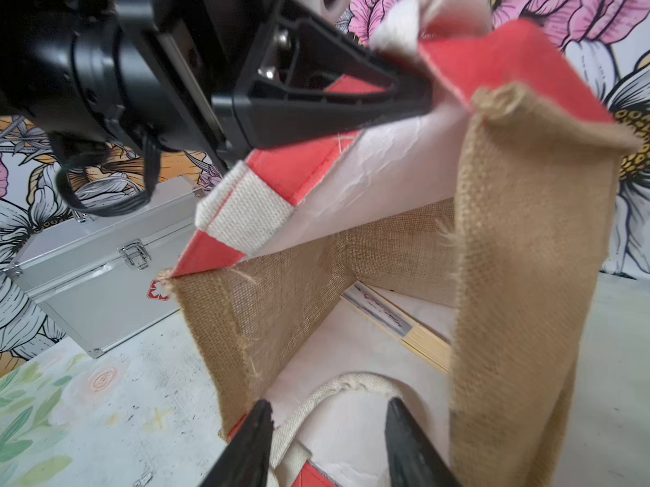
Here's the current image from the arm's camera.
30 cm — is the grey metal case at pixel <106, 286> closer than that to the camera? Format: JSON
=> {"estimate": false}
